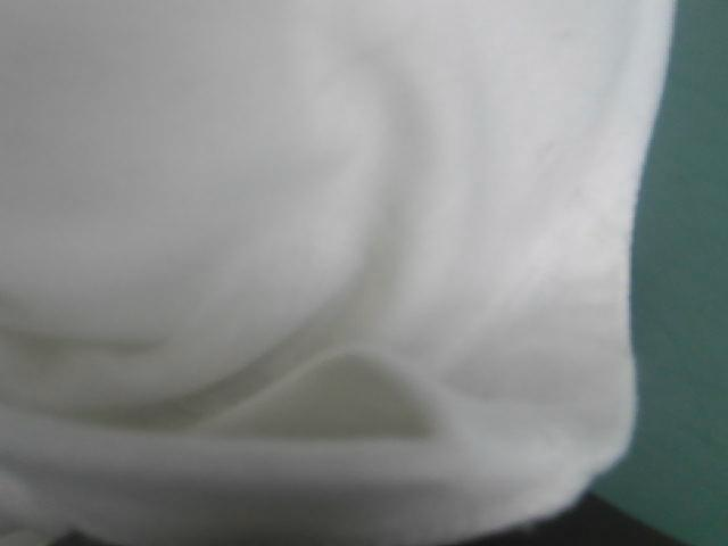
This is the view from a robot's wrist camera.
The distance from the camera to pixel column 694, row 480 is 11.5 cm.
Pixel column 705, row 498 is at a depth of 11.7 cm.
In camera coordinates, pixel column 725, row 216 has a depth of 9.8 cm.
